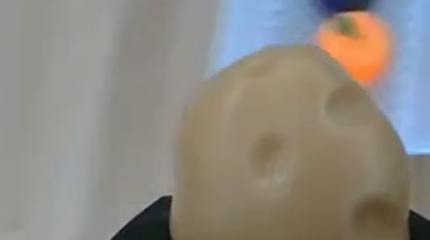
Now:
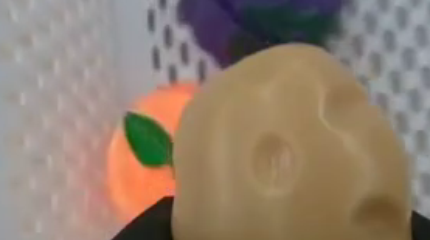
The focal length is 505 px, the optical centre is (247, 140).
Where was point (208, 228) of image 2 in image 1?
moved
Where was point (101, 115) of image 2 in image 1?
[258, 12]
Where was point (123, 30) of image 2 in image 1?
out of view
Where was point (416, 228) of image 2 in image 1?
on the gripper
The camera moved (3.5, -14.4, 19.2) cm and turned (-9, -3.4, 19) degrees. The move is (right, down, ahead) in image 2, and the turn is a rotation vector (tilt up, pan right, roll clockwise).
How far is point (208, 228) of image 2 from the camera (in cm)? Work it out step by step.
Match in image 1: it moved, so can't triangulate
Estimated depth ≈ 8.1 cm
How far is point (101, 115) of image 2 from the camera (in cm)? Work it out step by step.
Match in image 1: (258, 12)
Lens distortion: small
Without the rotation = (258, 12) rotated by (9, 3.4, -19) degrees = (231, -77)
Shift in y = -77 - 115 = -192 px
Pixels from centre = -77 - 140 = -217 px
Depth = (focal length * move down - pixels from centre * move ahead) / shift = (505 * (-14.4) - (-217) * 19.2) / (-192) = (-7272 - (-4166.4)) / (-192) = -3105.6 / (-192) = 16.2 cm
